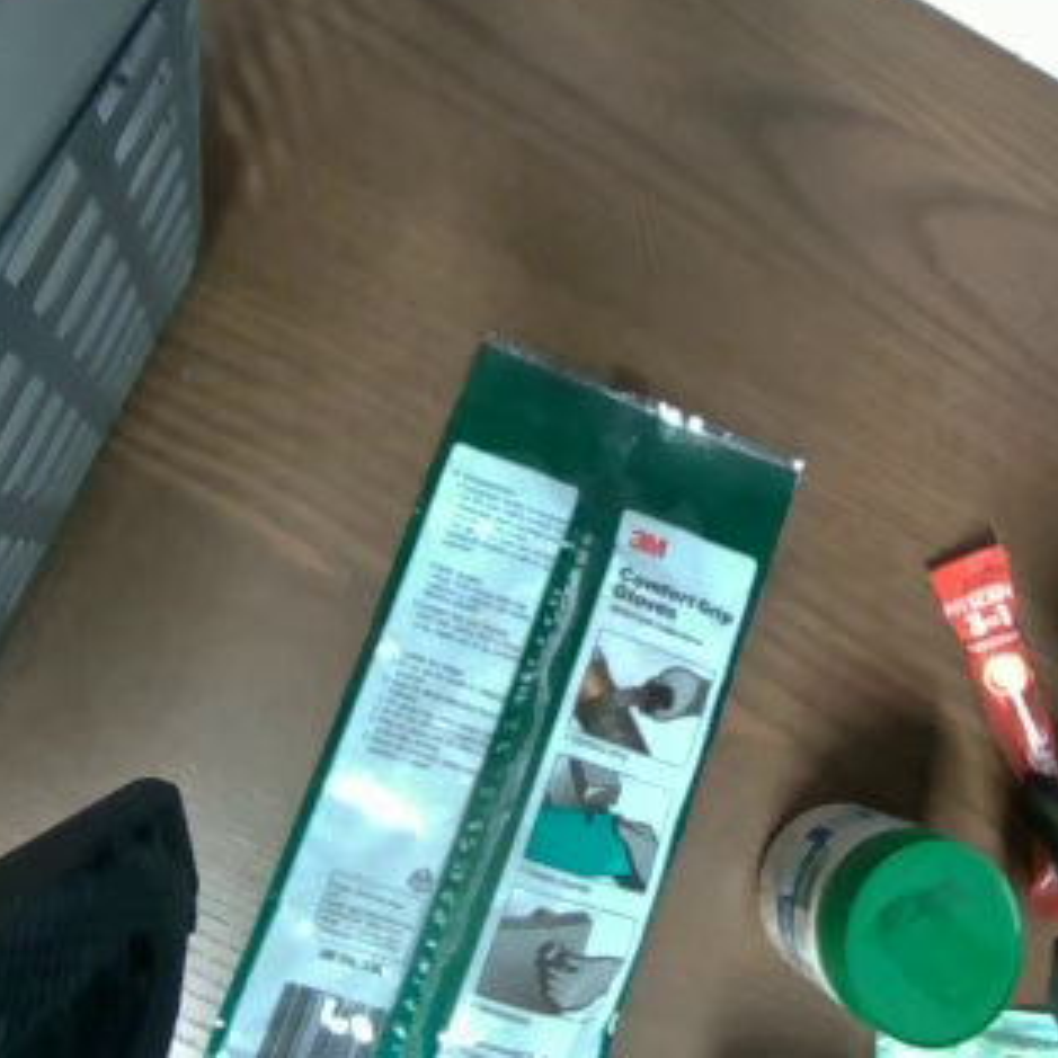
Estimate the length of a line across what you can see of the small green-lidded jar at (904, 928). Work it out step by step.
Physical size ≈ 9.8 cm
Opposite edges: (764, 858), (1015, 984)
Size in pixels = √((1015 − 764)² + (984 − 858)²) = 281 px
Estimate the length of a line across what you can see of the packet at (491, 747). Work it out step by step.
Physical size ≈ 13.5 cm
Opposite edges: (348, 693), (683, 821)
Size in pixels = √((683 − 348)² + (821 − 693)²) = 359 px
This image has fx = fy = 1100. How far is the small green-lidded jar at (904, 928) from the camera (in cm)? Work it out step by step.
Depth = focal length × physical size ÷ size in pixels = 1100 × 9.8 ÷ 281 = 38.4 cm
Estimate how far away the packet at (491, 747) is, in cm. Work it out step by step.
Depth = focal length × physical size ÷ size in pixels = 1100 × 13.5 ÷ 359 = 41.4 cm
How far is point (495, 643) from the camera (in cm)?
40.9
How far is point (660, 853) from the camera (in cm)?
41.5
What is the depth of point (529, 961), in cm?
38.9
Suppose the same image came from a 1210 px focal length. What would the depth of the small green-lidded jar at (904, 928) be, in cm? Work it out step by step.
Depth = focal length × physical size ÷ size in pixels = 1210 × 9.8 ÷ 281 = 42.2 cm
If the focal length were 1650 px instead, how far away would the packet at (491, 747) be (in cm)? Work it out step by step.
Depth = focal length × physical size ÷ size in pixels = 1650 × 13.5 ÷ 359 = 62.0 cm
